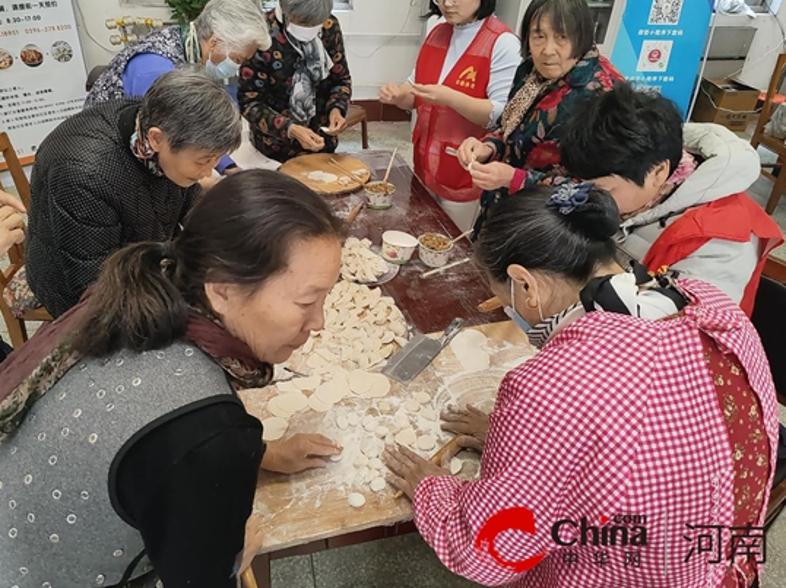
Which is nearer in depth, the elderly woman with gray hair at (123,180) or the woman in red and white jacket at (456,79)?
The elderly woman with gray hair, it seems.
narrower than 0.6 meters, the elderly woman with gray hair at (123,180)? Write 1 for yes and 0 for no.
1
